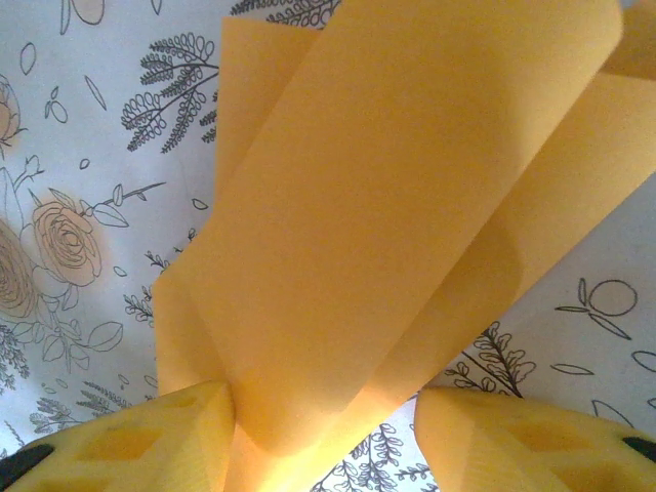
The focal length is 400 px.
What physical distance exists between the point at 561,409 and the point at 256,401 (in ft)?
0.205

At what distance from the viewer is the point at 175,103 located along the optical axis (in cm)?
8.5

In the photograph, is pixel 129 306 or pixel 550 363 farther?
pixel 129 306

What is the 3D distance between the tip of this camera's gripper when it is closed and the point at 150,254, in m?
0.060

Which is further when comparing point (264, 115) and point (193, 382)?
point (193, 382)

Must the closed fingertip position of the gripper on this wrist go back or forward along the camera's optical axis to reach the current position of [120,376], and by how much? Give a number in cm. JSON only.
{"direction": "forward", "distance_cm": 3.5}

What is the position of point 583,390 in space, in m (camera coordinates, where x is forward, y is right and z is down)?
(0.074, 0.047, 0.027)

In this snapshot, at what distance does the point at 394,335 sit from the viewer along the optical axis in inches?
2.94

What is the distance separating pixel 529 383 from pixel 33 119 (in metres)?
0.133

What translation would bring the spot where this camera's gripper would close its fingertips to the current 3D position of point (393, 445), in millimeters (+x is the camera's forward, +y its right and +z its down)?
(3, 14, 13)

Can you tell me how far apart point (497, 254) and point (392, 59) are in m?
0.036

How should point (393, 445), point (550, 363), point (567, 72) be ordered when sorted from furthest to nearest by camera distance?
point (393, 445)
point (550, 363)
point (567, 72)

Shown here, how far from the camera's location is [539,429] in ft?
0.231

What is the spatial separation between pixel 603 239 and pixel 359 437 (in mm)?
64

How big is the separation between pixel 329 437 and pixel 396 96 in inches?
2.88

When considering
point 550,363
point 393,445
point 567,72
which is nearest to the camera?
point 567,72

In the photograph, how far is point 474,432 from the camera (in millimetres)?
71

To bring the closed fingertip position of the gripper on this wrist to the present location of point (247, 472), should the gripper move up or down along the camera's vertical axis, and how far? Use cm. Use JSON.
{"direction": "down", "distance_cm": 2.2}

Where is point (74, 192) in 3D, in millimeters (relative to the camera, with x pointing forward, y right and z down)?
(106, -69, -14)

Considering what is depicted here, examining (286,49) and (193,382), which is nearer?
(286,49)

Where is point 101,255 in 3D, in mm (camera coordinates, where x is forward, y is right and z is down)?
(111, -64, 3)

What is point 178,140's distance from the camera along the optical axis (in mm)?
89

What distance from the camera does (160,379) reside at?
108mm

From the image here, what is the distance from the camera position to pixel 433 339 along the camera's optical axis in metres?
0.078

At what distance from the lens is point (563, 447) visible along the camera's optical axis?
6.5 cm

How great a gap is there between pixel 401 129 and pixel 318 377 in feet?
0.169

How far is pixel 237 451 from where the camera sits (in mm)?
101
